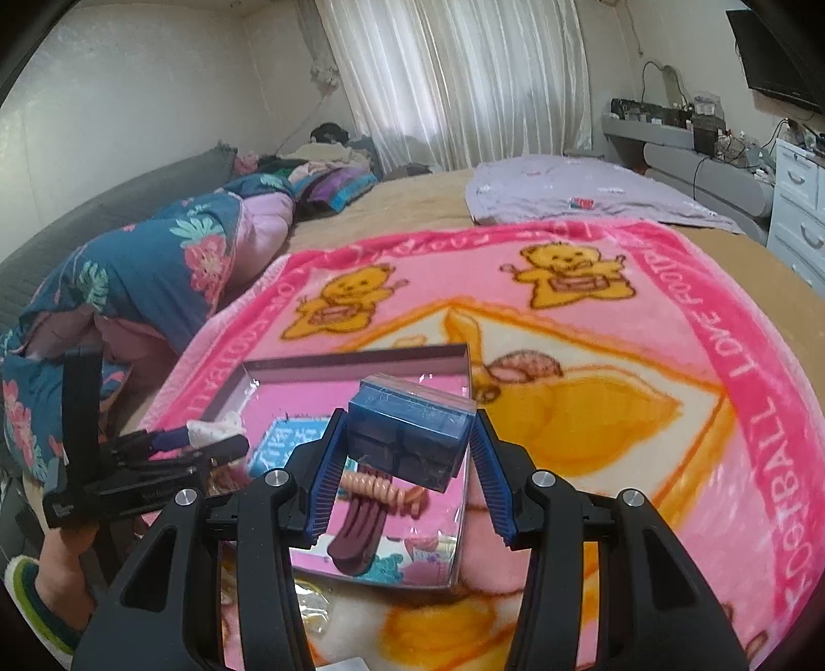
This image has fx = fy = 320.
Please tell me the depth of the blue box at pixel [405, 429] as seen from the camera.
Around 100 mm
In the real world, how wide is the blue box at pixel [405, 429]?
Around 42 mm
